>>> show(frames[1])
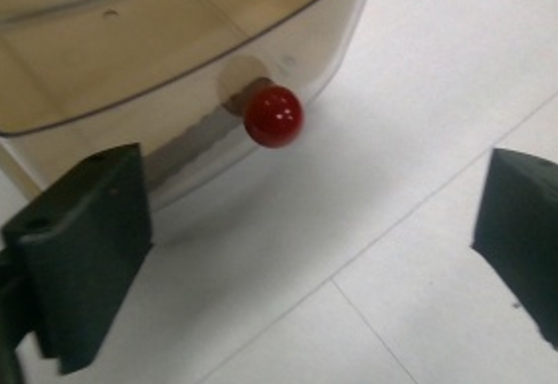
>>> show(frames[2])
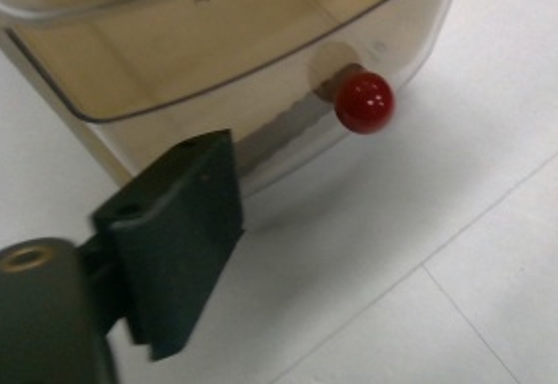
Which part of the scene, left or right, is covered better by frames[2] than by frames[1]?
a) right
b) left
b
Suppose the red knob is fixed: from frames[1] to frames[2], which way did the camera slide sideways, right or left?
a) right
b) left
b
